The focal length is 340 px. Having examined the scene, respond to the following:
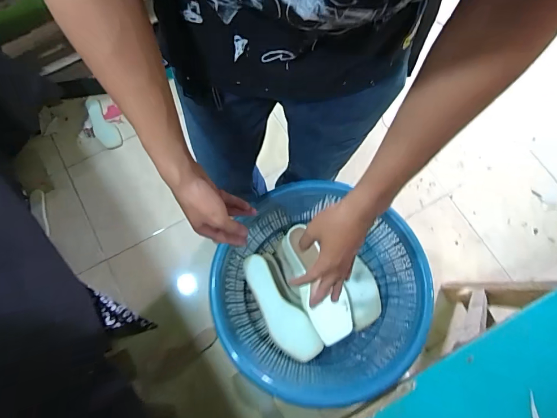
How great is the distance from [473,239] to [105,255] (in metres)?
1.365

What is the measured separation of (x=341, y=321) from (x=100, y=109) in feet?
4.115

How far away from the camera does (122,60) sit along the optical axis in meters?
0.333

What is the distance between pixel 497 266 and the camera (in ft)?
4.014

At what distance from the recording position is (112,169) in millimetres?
1335

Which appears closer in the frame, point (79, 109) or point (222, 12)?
point (222, 12)

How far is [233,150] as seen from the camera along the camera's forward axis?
628 millimetres

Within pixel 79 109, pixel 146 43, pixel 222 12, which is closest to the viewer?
pixel 146 43

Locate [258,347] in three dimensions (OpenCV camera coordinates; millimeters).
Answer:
(-39, 271, 665)

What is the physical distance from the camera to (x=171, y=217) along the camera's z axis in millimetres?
1261

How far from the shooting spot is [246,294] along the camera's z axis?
0.728 meters

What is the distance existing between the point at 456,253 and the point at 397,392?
830 millimetres

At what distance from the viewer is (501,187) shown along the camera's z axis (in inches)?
53.58

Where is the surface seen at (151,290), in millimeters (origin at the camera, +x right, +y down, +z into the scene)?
(-454, 292, 1218)

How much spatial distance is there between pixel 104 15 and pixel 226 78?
180 millimetres

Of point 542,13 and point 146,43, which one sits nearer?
point 542,13

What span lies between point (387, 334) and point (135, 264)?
935 millimetres

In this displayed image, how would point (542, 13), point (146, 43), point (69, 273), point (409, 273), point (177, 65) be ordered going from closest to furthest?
point (542, 13)
point (146, 43)
point (177, 65)
point (409, 273)
point (69, 273)

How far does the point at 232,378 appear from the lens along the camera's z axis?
1.103 m

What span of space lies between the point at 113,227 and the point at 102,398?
2.199 feet

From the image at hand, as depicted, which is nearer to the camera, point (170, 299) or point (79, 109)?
point (170, 299)

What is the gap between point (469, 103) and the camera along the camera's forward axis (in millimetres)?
328

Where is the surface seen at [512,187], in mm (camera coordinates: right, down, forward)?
(933, -85, 1359)
